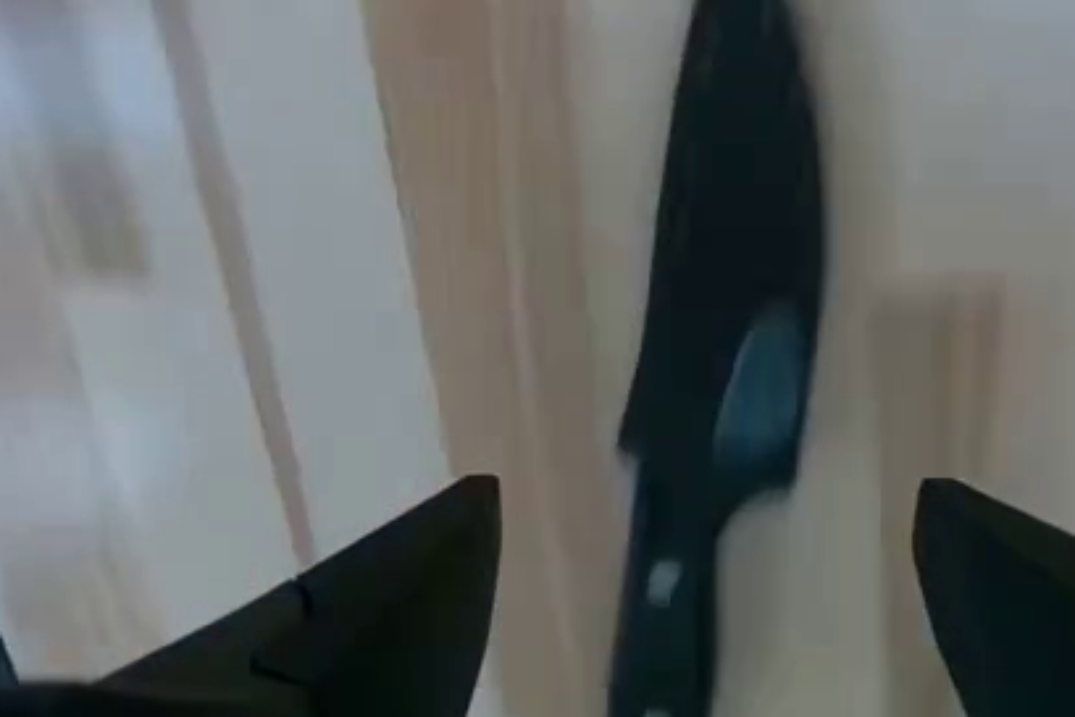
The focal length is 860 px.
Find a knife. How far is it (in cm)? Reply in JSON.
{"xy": [713, 418], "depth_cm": 15.1}
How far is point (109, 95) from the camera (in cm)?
16.9
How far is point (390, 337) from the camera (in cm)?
17.5
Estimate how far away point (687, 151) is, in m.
0.143
